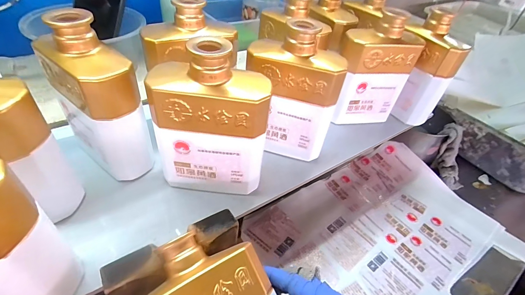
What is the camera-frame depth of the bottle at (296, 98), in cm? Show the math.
Edge pixels: (296, 18), (296, 159)
Physical size across the view ≈ 17.1 cm
Size in pixels = 159 − 18 = 141 px
Focal length ≈ 280 px
Distance from the camera = focal length × physical size ÷ size in pixels = 280 × 17.1 ÷ 141 = 34.0 cm
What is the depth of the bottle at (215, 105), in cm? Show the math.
Edge pixels: (207, 35), (207, 191)
Physical size across the view ≈ 15.8 cm
Size in pixels = 191 − 35 = 156 px
Distance from the camera = focal length × physical size ÷ size in pixels = 280 × 15.8 ÷ 156 = 28.4 cm
